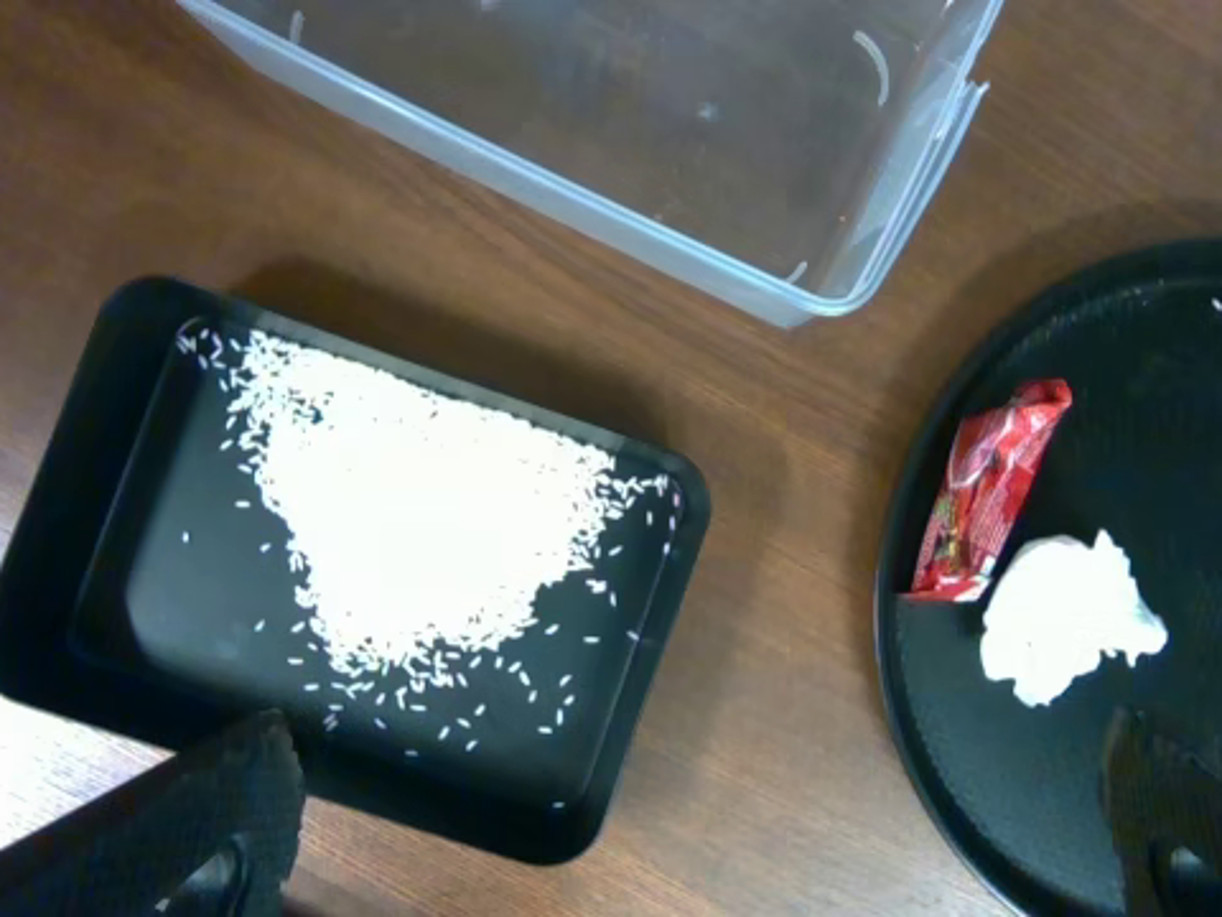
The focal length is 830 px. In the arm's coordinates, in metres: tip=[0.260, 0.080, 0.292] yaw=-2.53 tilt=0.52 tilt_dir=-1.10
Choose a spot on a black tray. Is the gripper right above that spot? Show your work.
Black tray: pixel (120, 645)
Spot straight below the gripper: (656, 564)
Gap right in the image ≈ -0.243 m
Gap up in the image ≈ -0.038 m
Image right, in the arm's axes = (cos(yaw), sin(yaw)) = (cos(-2.53), sin(-2.53)) = (-0.819, -0.574)
Image up, in the arm's axes = (-sin(yaw), cos(yaw)) = (0.574, -0.819)
Move = gap right · image right + gap up · image up = -0.243 · (-0.819, -0.574) + (-0.038) · (0.574, -0.819) = (0.177, 0.171) m
Target = tip + move = (0.260, 0.080) + (0.177, 0.171) = (0.437, 0.251) m
Distance to move = √(0.177² + 0.171²) = 0.246 m
Lined up (within 0.02 m)? 0.246 ≥ 0.02, so no
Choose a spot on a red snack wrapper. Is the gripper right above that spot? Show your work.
Red snack wrapper: pixel (1001, 436)
Spot straight below the gripper: (656, 564)
Gap right in the image ≈ 0.152 m
Gap up in the image ≈ 0.060 m
Image right, in the arm's axes = (cos(yaw), sin(yaw)) = (cos(-2.53), sin(-2.53)) = (-0.819, -0.574)
Image up, in the arm's axes = (-sin(yaw), cos(yaw)) = (0.574, -0.819)
Move = gap right · image right + gap up · image up = 0.152 · (-0.819, -0.574) + 0.060 · (0.574, -0.819) = (-0.090, -0.136) m
Target = tip + move = (0.260, 0.080) + (-0.090, -0.136) = (0.170, -0.056) m
Distance to move = √((-0.090)² + (-0.136)²) = 0.163 m
Lined up (within 0.02 m)? 0.163 ≥ 0.02, so no
